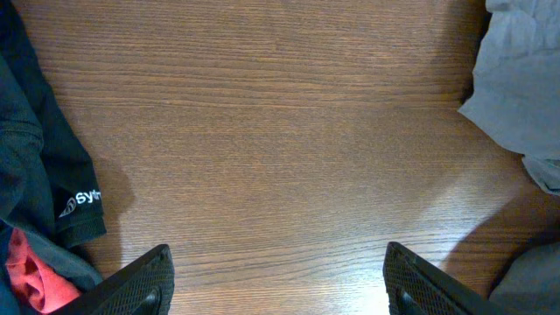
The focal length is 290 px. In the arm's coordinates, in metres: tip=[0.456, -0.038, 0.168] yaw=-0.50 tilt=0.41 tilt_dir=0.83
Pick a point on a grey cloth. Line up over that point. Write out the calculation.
Grey cloth: pixel (512, 108)
Where the gripper would land: (259, 182)
Gap right in the image ≈ 0.251 m
Gap up in the image ≈ 0.075 m
Image right, in the arm's axes = (cos(yaw), sin(yaw)) = (cos(-0.50), sin(-0.50)) = (0.878, -0.479)
Image up, in the arm's axes = (-sin(yaw), cos(yaw)) = (0.479, 0.878)
Move = gap right × image right + gap up × image up = 0.251 × (0.878, -0.479) + 0.075 × (0.479, 0.878) = (0.256, -0.054) m
Target = tip + move = (0.456, -0.038) + (0.256, -0.054) = (0.712, -0.092) m
Distance to move = √(0.256² + (-0.054)²) = 0.262 m
Lined up already (within 0.02 m)? 0.262 ≥ 0.02, so no
